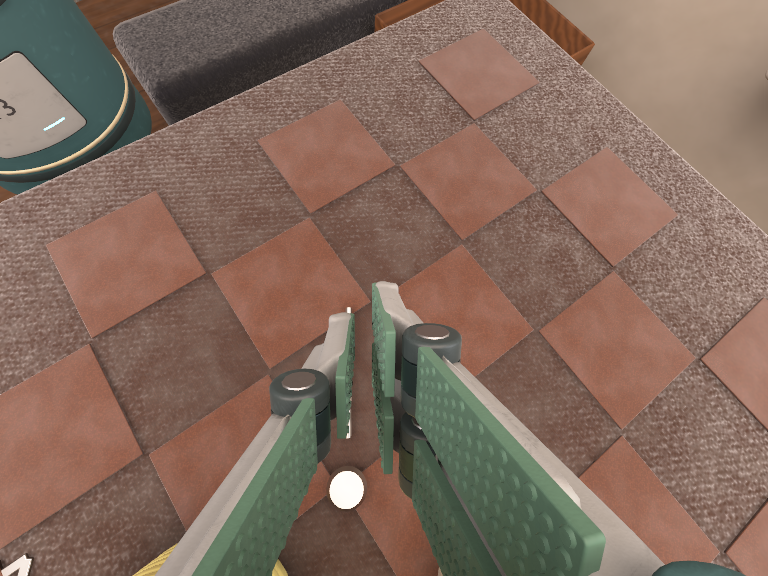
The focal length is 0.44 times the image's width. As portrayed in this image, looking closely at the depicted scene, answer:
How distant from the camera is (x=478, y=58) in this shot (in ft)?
1.953

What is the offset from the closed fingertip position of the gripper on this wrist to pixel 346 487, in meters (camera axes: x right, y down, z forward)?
(-0.030, 0.180, 0.202)

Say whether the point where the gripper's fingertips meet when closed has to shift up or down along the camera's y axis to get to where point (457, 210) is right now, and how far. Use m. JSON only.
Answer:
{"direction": "up", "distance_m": 0.142}

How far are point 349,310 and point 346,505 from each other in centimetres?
21.1

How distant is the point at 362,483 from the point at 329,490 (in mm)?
35

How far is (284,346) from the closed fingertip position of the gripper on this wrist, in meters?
0.278

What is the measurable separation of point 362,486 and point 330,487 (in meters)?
0.034

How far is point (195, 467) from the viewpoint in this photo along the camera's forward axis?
0.379 meters

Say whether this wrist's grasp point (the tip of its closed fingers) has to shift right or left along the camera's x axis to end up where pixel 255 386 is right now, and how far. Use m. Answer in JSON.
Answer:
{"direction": "left", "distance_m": 0.139}

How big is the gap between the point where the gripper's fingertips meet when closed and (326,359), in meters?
0.038

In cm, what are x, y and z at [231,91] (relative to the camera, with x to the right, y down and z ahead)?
(-48.2, -62.1, 111.5)

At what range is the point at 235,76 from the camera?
1.084 metres

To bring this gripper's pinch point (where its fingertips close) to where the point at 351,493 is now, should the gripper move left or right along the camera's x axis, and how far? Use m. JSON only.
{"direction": "left", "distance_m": 0.024}

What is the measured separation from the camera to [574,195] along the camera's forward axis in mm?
520

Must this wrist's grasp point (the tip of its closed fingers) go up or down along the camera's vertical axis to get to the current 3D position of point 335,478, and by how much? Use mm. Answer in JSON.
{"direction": "down", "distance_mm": 172}

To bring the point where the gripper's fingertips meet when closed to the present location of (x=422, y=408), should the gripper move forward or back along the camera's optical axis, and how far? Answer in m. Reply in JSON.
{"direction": "back", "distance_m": 0.066}

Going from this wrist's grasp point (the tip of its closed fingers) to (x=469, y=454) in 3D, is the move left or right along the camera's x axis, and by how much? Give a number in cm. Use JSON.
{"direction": "right", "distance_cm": 2.9}

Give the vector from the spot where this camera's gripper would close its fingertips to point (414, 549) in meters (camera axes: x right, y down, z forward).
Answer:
(0.042, 0.241, 0.195)

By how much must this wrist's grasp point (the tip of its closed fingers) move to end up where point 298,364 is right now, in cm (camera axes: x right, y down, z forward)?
(-9.3, 6.0, 25.1)

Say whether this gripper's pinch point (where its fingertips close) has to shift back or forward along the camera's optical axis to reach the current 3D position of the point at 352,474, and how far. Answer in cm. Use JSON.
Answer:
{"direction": "forward", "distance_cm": 20.5}
